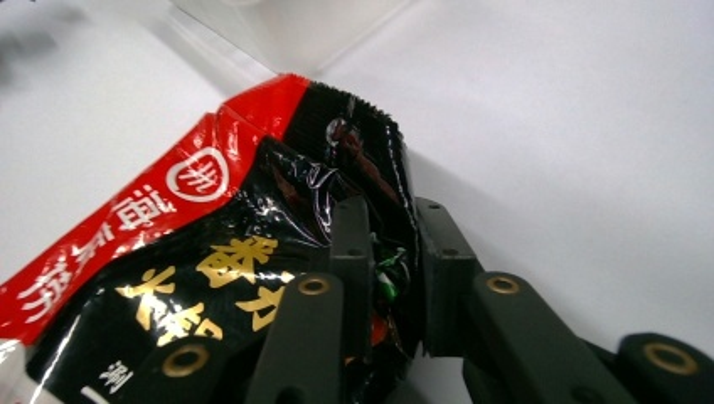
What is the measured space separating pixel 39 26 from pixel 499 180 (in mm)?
476

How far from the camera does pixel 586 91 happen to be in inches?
5.94

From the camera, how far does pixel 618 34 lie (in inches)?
6.42

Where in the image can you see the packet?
[211,253]

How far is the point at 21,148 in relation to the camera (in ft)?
0.82

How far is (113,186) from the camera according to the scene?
20.1 centimetres

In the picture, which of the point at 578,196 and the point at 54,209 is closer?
the point at 578,196

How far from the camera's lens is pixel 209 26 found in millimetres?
261

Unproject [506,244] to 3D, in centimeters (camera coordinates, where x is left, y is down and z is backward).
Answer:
(-5.1, 1.5, -12.5)

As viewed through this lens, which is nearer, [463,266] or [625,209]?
[463,266]

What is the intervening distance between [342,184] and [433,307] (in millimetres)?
44

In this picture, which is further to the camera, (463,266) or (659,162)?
(659,162)

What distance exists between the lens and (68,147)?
236mm

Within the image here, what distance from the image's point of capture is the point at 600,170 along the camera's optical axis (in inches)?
5.15

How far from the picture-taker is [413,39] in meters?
0.20

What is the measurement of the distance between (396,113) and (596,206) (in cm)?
9.1

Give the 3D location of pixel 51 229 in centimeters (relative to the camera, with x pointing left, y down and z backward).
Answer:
(16.4, 1.5, -19.5)
